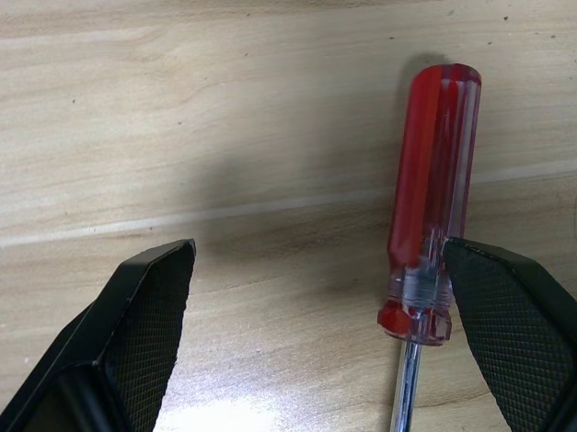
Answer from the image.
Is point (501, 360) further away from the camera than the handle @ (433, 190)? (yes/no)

No

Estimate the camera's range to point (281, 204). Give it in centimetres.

12.5 cm

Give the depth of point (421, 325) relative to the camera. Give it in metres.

0.108 m

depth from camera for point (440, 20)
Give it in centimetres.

13.5 cm

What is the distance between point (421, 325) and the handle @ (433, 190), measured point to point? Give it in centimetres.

4.2 cm

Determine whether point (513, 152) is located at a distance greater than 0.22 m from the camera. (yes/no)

No

